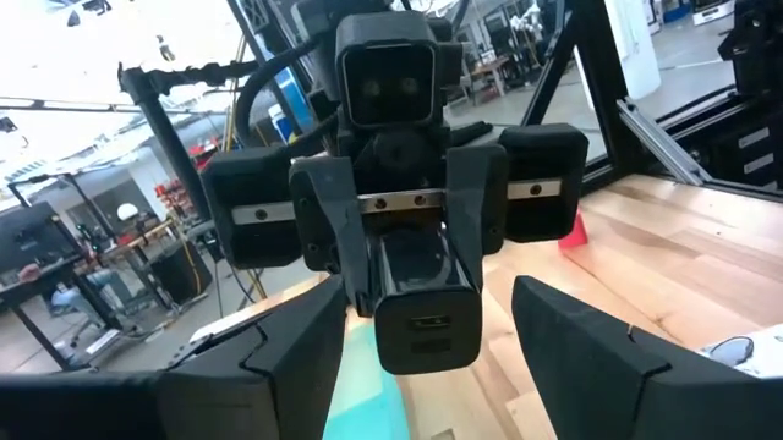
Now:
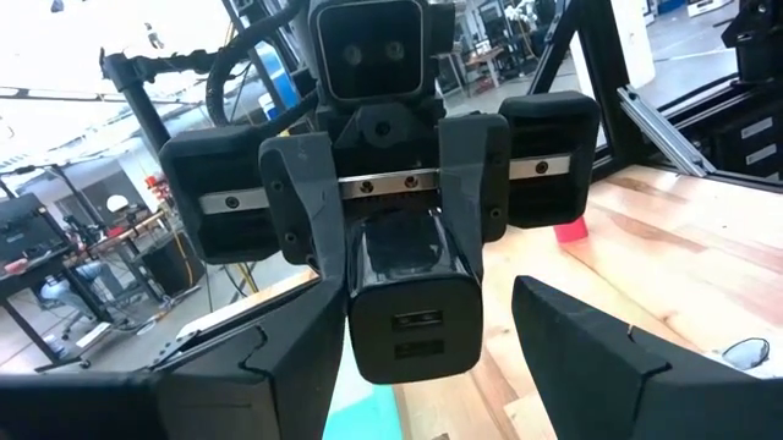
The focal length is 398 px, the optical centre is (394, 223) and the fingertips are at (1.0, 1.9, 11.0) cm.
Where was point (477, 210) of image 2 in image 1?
[478, 228]
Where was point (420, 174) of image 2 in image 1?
[428, 193]
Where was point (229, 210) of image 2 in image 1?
[258, 222]
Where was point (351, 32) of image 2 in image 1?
[371, 69]
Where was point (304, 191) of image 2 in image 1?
[329, 208]
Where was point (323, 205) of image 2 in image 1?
[346, 222]
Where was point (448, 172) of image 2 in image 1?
[454, 194]
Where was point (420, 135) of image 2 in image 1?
[429, 157]
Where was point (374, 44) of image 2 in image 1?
[391, 80]
